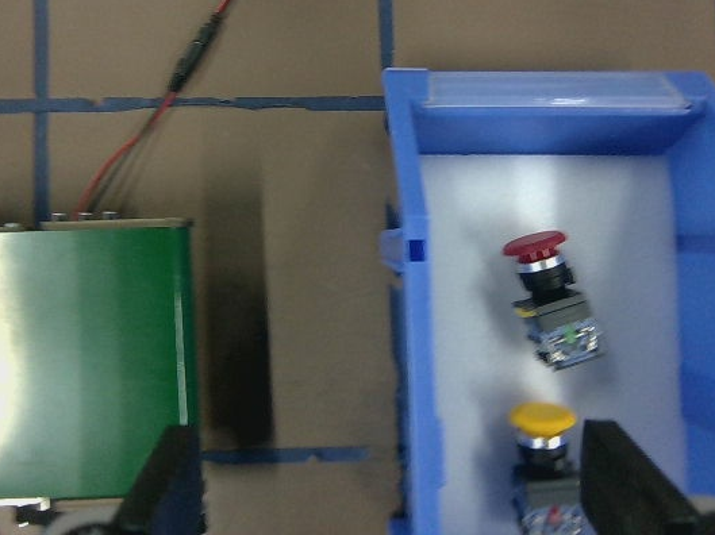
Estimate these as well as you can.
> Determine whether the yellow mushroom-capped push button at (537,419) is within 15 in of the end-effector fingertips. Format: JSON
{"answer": true}
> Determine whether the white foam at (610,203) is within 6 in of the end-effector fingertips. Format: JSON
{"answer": false}
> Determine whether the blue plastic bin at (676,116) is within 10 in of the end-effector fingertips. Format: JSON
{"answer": false}
